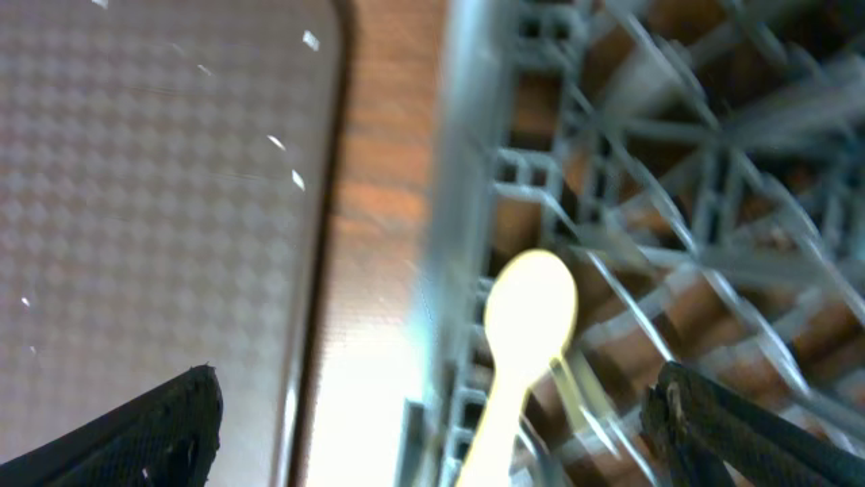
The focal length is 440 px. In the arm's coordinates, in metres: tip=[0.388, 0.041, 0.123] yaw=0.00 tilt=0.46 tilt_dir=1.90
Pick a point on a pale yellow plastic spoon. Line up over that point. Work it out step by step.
Pale yellow plastic spoon: pixel (530, 315)
Spot straight below the gripper: (450, 353)
Error right in the image ≈ 0.028 m
Error up in the image ≈ 0.005 m
Image right, in the arm's axes = (cos(yaw), sin(yaw)) = (cos(0.00), sin(0.00)) = (1.000, 0.000)
Image up, in the arm's axes = (-sin(yaw), cos(yaw)) = (0.000, 1.000)
Move = error right * image right + error up * image up = 0.028 * (1.000, 0.000) + 0.005 * (0.000, 1.000) = (0.028, 0.005) m
Target = tip + move = (0.388, 0.041) + (0.028, 0.005) = (0.416, 0.046) m
Distance to move = sqrt(0.028^2 + 0.005^2) = 0.028 m
Lined up before the move (within 0.02 m)? 0.028 >= 0.02, so no
